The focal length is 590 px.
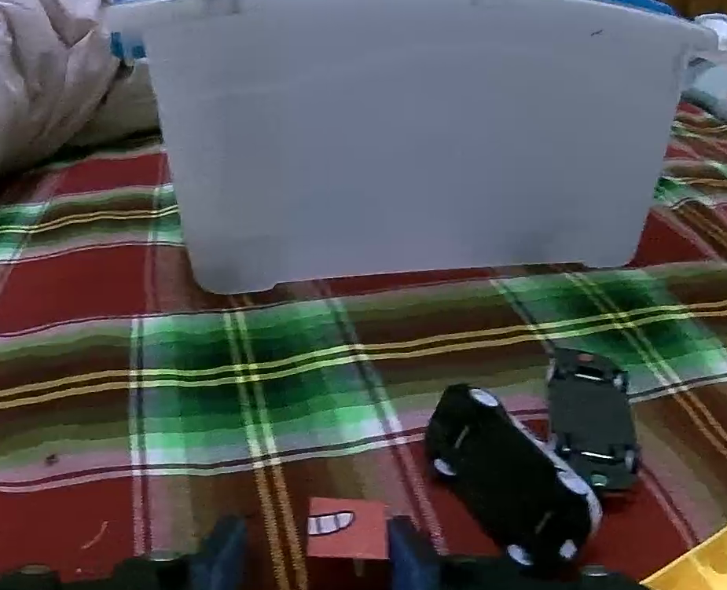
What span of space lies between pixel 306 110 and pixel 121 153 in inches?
11.14

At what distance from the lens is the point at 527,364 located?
8.84 inches

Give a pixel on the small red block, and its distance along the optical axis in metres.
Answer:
[348,541], 0.134 metres

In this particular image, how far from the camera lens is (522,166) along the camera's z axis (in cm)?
25.8

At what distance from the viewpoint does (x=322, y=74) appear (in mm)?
215

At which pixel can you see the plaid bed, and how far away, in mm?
(1, 408), 193 mm

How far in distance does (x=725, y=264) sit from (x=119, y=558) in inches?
13.82

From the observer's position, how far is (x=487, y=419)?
0.546 feet

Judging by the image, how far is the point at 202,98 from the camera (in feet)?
0.698

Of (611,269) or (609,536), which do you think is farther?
(611,269)

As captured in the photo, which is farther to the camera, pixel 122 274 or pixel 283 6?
pixel 122 274

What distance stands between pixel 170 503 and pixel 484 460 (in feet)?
0.314

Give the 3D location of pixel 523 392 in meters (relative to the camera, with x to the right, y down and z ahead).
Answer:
(0.060, 0.035, 0.211)

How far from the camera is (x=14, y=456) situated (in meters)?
0.173

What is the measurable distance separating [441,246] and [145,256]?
0.497 ft

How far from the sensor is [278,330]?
24.1 cm

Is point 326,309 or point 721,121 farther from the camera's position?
point 721,121

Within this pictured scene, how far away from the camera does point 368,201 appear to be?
256mm

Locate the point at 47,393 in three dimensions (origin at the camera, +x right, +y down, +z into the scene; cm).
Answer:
(-12.2, 3.4, 20.1)
